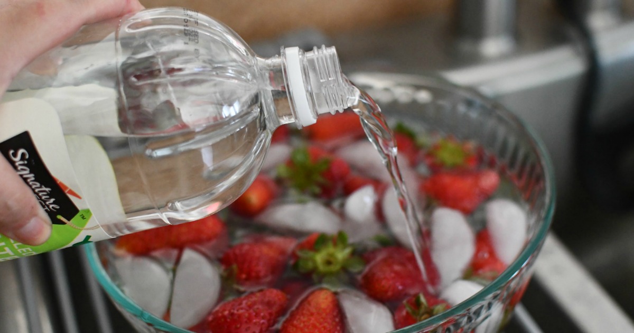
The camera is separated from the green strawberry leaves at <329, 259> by 41 cm.
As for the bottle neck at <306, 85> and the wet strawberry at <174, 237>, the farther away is the wet strawberry.
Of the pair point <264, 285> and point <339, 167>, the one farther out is point <339, 167>.
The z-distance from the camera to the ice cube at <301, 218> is 44 cm.
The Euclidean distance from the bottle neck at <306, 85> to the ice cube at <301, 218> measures 10 cm.
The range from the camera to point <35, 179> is 34 cm.
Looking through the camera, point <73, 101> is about 34 cm away.
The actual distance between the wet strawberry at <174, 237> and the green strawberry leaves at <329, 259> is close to 8 cm.
